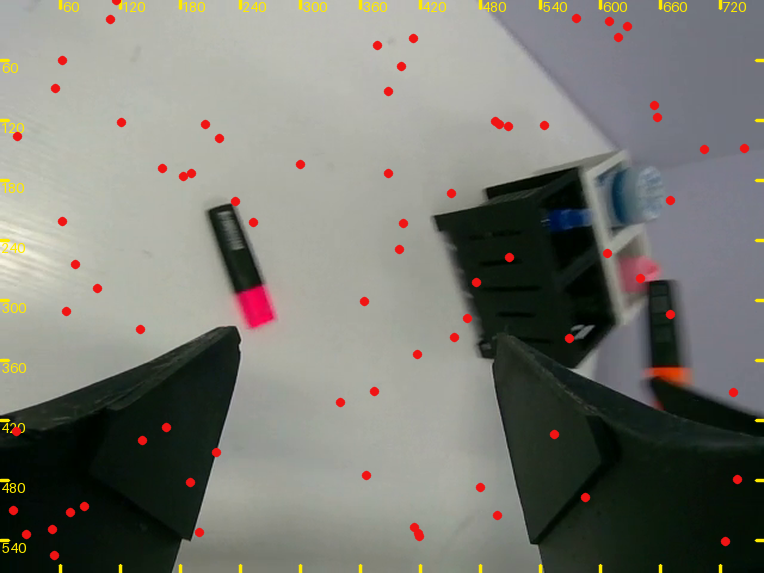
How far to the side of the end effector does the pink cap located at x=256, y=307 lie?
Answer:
Best guess: 10.1cm left.
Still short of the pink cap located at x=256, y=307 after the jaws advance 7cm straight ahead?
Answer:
Yes.
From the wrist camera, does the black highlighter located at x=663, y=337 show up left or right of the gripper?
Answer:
Right, no doubt.
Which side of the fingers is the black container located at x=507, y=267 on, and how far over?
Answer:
Should be 13.5cm right.
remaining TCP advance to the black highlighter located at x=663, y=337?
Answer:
Something like 12.1cm.
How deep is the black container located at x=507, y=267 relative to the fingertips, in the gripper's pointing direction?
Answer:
Approx. 24.7cm.
